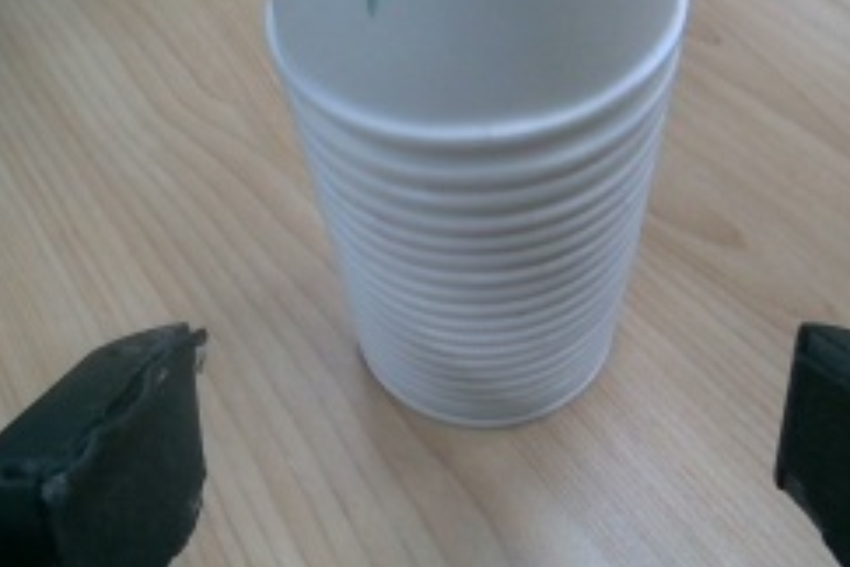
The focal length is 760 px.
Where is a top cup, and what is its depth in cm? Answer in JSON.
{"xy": [470, 15], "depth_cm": 10.2}
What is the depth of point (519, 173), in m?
0.122
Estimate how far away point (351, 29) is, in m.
0.107
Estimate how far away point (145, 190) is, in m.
0.253
